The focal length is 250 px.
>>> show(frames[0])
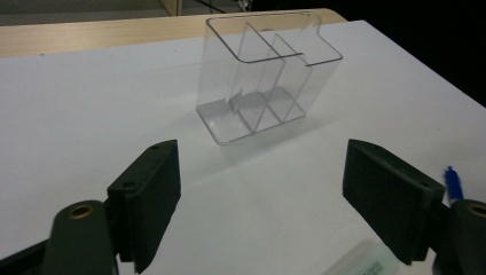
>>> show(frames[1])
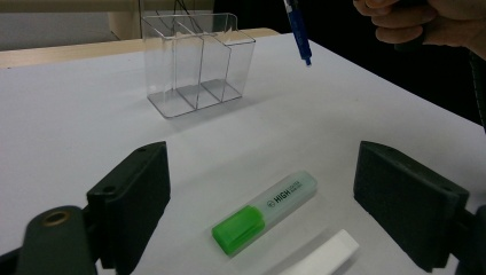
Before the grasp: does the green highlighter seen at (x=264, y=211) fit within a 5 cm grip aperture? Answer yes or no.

Yes.

